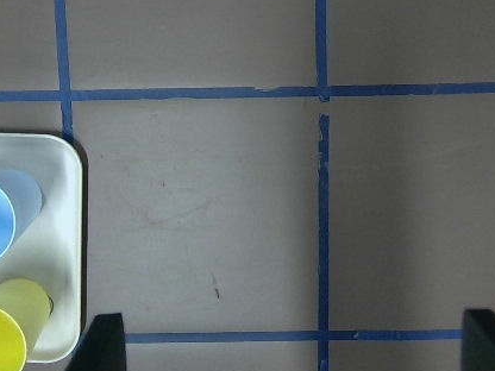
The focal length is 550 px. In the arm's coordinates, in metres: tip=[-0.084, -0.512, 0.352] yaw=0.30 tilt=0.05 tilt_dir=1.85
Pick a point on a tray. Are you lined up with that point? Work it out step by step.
Tray: at (47, 253)
Spot straight below the gripper: (263, 161)
Offset right in the image: about -0.209 m
Offset up in the image: about -0.086 m
Image right, in the arm's axes = (cos(yaw), sin(yaw)) = (cos(0.30), sin(0.30)) = (0.955, 0.296)
Image up, in the arm's axes = (-sin(yaw), cos(yaw)) = (-0.296, 0.955)
Move = offset right * image right + offset up * image up = -0.209 * (0.955, 0.296) + (-0.086) * (-0.296, 0.955) = (-0.174, -0.144) m
Target = tip + move = (-0.084, -0.512) + (-0.174, -0.144) = (-0.258, -0.656) m
Distance to move = sqrt((-0.174)^2 + (-0.144)^2) = 0.226 m
Lined up (within 0.02 m)? 0.226 >= 0.02, so no
